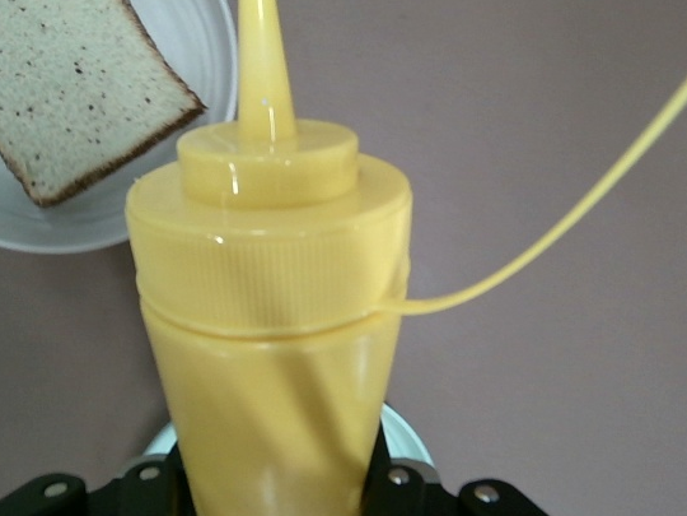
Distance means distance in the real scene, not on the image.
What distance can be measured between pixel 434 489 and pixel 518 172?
0.836ft

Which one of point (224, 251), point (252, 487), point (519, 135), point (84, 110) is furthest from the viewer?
point (519, 135)

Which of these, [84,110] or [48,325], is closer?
[84,110]

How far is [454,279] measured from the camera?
1.084ft

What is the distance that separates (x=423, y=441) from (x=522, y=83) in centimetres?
24.8

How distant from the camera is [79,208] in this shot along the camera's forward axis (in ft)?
0.88

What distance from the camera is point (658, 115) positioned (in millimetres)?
340

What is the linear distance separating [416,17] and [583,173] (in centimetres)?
15.2

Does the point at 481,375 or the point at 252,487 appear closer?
the point at 252,487

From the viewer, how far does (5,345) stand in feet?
0.93

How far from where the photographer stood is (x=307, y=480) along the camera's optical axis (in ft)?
0.34

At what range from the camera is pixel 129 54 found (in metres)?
0.26

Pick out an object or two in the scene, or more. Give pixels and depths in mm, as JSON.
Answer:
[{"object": "slice", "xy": [41, 63], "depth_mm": 250}, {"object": "thin yellow cap strap", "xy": [579, 210], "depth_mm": 336}, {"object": "bottle", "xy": [270, 279], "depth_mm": 83}]

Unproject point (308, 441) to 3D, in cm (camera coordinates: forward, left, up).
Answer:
(10.0, 0.7, -3.7)

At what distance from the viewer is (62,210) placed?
0.27 meters

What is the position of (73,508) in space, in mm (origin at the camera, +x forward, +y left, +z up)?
(103, 58, -54)

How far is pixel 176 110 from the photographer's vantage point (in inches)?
10.45

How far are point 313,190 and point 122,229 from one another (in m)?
0.21
